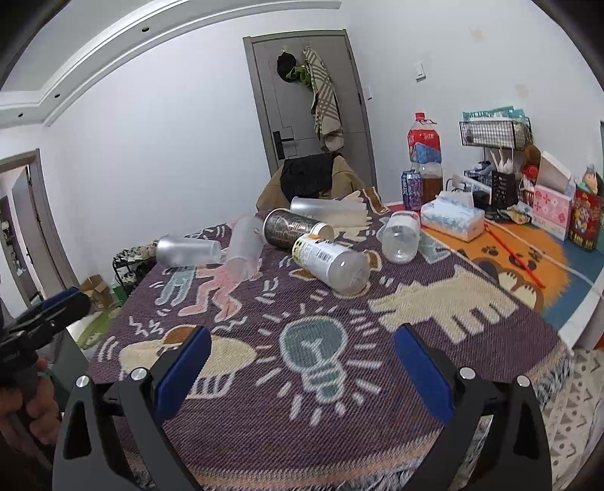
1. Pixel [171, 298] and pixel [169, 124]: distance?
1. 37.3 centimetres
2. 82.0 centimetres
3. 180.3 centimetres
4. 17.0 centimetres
3
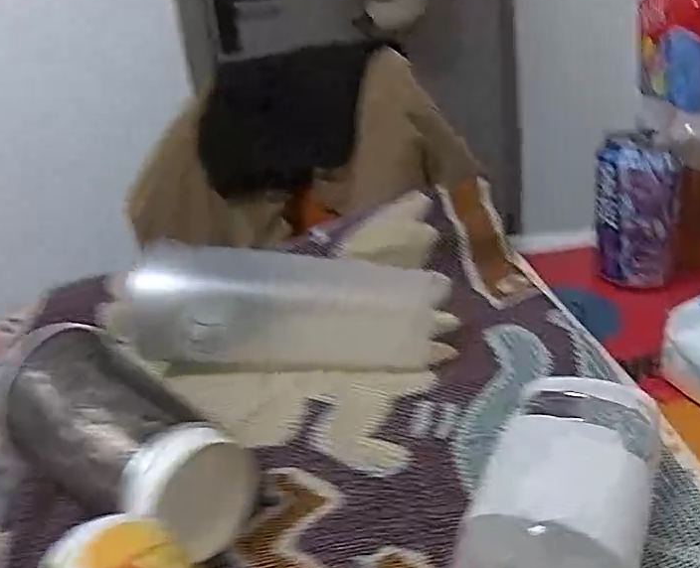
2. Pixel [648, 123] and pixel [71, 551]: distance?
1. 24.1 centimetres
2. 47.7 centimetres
2
